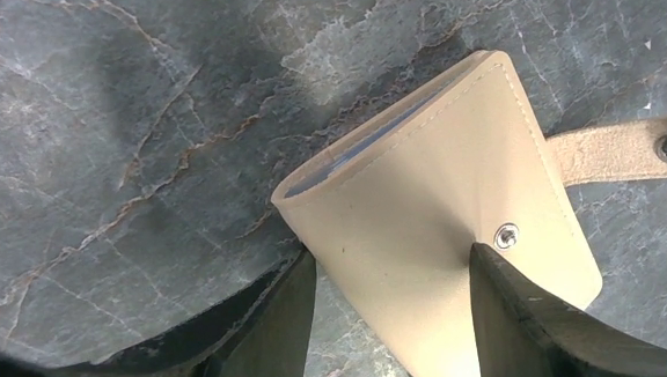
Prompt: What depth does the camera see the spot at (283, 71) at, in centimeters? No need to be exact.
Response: 13 cm

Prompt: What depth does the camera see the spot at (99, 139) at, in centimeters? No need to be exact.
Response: 13 cm

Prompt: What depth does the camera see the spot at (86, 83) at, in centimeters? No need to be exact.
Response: 12 cm

